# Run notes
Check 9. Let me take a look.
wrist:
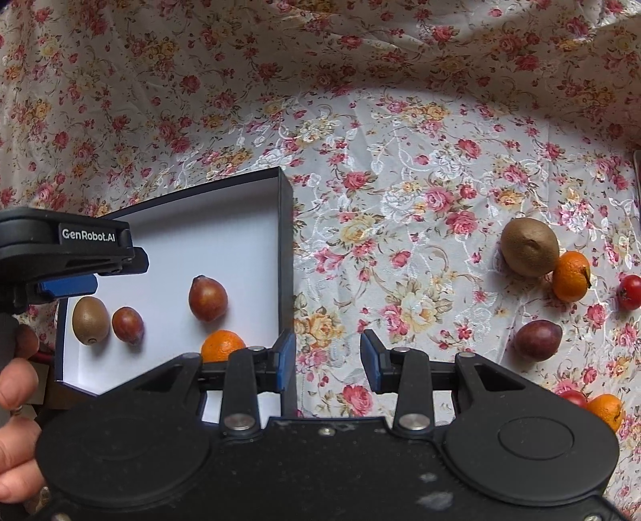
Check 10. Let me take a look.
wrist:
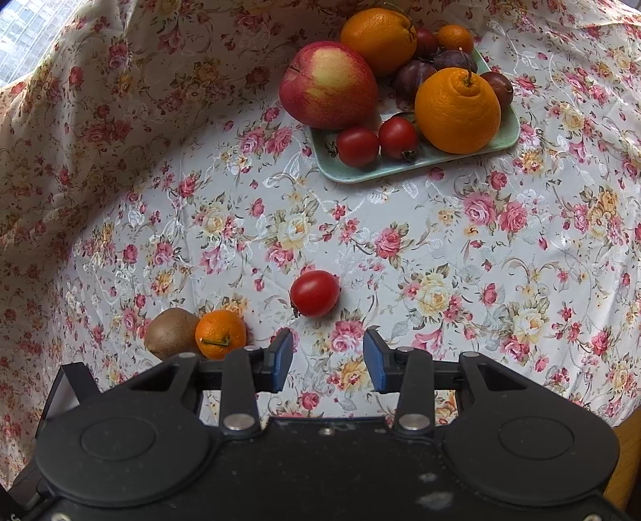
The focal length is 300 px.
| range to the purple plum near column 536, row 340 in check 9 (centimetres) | 17 |
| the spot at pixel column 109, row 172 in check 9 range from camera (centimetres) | 35 |
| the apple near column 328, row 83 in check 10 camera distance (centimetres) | 18 |
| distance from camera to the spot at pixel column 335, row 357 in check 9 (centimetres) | 23 |
